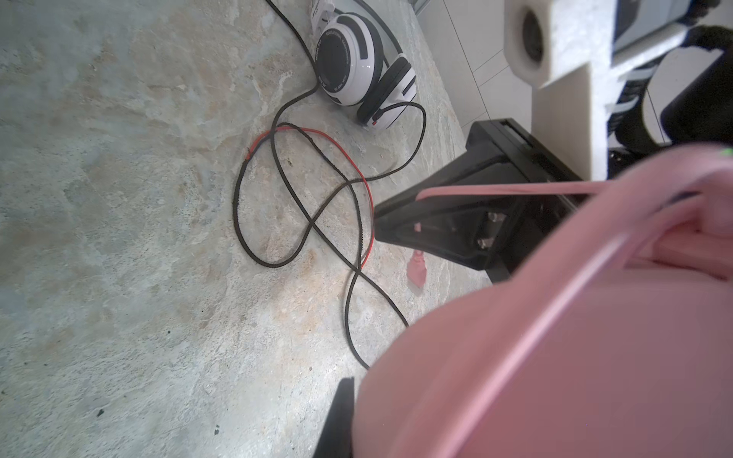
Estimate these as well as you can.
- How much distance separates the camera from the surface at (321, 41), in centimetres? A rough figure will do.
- 34 centimetres
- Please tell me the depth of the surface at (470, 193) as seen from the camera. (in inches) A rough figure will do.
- 5 inches
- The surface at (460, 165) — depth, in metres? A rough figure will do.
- 0.15 metres
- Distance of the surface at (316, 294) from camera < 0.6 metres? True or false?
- True
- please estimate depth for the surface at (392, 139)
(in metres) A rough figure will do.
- 0.47 metres
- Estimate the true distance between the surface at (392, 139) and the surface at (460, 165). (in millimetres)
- 350 millimetres
